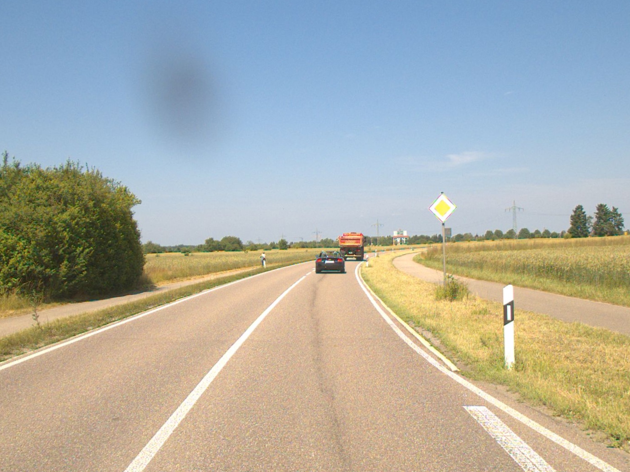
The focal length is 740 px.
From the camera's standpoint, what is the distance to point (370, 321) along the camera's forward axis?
15.7 m

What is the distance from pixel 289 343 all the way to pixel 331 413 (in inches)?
201

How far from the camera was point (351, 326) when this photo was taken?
1462 cm

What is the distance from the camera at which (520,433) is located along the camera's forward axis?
622 centimetres

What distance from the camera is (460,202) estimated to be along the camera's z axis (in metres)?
21.4

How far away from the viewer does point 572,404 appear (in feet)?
23.7

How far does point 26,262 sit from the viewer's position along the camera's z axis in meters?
28.9

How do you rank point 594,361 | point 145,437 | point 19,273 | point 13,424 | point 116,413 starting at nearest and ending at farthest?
point 145,437 → point 13,424 → point 116,413 → point 594,361 → point 19,273

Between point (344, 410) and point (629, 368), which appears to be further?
point (629, 368)

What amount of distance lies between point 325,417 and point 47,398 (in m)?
3.00

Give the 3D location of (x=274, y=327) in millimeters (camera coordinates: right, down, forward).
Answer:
(-811, 1721, 14609)

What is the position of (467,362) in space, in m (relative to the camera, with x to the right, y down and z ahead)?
(2.15, 1.69, 10.36)

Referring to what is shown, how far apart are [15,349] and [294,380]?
5.34m

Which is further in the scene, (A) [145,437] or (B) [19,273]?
(B) [19,273]

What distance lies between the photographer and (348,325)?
14891mm

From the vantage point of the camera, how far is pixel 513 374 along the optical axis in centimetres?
890

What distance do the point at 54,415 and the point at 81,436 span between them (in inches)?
36.7

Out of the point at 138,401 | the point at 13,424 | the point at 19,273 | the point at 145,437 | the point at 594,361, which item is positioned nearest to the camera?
the point at 145,437

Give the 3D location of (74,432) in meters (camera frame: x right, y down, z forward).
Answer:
(-2.02, 1.57, 6.20)

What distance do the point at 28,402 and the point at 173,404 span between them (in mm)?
1571

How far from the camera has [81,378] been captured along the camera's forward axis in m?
8.87

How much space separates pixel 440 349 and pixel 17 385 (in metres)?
6.28

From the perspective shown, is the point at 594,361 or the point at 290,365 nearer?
the point at 290,365
